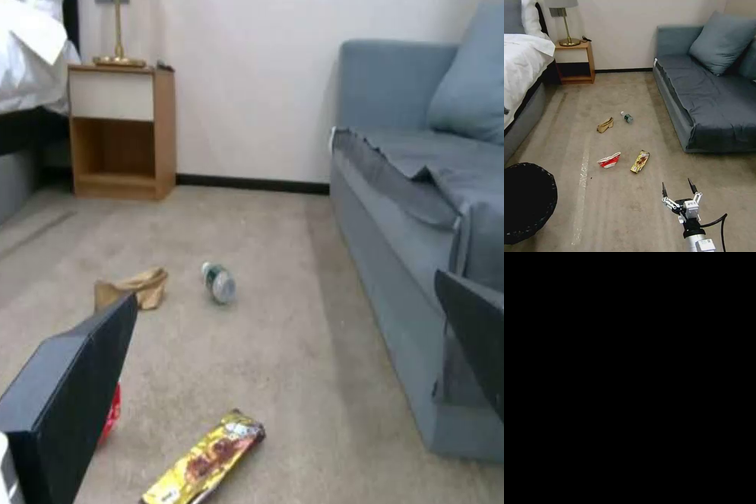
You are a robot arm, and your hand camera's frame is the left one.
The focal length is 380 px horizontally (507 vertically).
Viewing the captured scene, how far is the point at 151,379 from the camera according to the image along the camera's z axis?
694 mm

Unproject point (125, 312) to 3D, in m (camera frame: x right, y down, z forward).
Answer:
(-0.039, 0.014, 0.115)

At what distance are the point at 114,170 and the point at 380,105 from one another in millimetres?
1338

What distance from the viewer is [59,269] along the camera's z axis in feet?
3.505

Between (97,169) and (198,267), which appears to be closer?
(198,267)

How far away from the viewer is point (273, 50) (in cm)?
182.5

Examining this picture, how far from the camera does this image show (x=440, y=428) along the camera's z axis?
0.543 meters

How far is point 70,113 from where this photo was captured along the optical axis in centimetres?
162.6

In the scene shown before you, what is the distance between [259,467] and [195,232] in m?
0.931

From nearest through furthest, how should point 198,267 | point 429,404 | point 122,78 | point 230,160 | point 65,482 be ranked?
point 65,482 → point 429,404 → point 198,267 → point 122,78 → point 230,160

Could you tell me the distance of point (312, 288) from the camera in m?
1.051

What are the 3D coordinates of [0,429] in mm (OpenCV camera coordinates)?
(-46, 24, 68)

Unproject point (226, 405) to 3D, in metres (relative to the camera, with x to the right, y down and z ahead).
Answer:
(-0.044, 0.198, 0.649)

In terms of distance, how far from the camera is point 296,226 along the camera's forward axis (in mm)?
1505

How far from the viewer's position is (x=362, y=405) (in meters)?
0.660

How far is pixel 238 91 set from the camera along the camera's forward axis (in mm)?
1883

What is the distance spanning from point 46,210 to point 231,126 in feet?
2.964

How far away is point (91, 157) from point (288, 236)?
104.3 centimetres

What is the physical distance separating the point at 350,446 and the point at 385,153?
1.599ft

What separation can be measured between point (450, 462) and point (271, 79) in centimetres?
158.1

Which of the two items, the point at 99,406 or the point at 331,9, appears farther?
the point at 331,9

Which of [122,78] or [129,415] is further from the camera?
[122,78]

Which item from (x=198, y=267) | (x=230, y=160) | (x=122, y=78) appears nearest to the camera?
(x=198, y=267)
